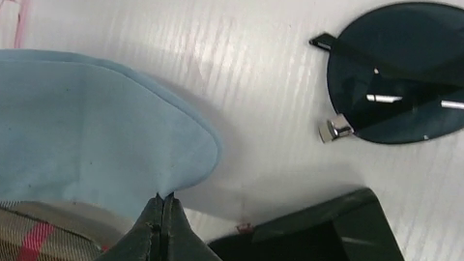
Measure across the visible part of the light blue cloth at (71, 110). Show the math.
True span ≈ 6.2 cm
Opposite edges: (62, 201), (78, 54)
Span in the image = sqrt((78 - 62)^2 + (201 - 54)^2) = 148 px
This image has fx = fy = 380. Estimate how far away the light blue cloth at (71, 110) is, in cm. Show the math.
Distance = focal length * true span / span in the image = 380 * 6.2 / 148 = 15.9 cm
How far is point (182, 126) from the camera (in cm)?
13.9
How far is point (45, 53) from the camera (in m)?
0.141
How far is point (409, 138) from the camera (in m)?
0.142
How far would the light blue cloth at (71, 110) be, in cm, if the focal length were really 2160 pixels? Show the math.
Distance = focal length * true span / span in the image = 2160 * 6.2 / 148 = 90.5 cm
